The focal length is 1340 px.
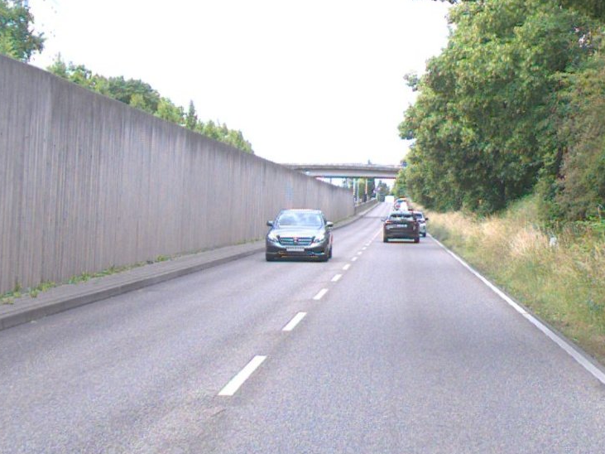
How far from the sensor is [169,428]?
952 centimetres

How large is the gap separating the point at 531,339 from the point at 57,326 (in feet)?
19.8

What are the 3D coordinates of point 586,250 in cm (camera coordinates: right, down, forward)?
(502, 40, 2333)

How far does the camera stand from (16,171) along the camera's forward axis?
785 inches

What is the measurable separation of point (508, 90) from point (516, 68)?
0.79m

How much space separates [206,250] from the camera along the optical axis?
134 feet

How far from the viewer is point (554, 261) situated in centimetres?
2699

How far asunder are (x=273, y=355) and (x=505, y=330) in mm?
4407

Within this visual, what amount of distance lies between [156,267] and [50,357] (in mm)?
16186

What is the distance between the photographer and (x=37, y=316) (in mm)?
18284

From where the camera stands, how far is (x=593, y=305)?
20.0 metres

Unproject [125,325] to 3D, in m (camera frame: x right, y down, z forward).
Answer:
(-2.28, 1.22, 17.76)

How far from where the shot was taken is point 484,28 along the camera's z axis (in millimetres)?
35096

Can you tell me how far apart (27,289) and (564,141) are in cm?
1711

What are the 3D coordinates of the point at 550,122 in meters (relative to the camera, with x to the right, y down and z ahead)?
(6.31, -2.54, 33.53)

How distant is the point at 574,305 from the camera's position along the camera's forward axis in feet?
67.3

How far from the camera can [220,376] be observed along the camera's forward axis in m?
12.5

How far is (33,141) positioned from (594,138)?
45.8 ft
